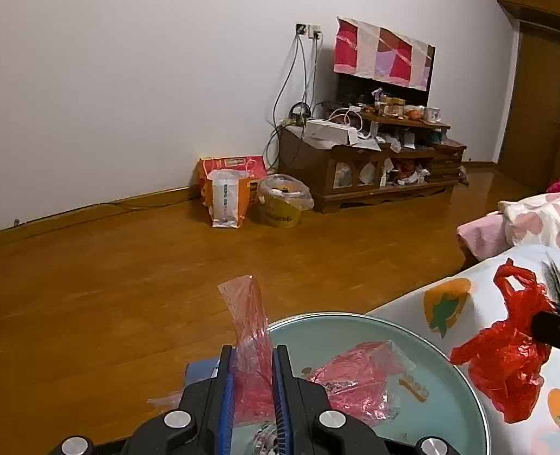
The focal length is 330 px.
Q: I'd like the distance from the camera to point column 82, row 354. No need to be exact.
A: Approximately 0.9 m.
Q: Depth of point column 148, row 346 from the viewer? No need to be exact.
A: Approximately 1.0 m.
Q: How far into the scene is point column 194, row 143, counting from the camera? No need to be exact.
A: Approximately 1.8 m.
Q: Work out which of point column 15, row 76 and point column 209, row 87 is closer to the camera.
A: Point column 15, row 76.
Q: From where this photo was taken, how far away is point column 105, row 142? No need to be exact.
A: Approximately 1.5 m.
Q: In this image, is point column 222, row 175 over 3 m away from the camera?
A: No.
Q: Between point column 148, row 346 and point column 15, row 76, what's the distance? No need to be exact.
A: Approximately 1.4 m.
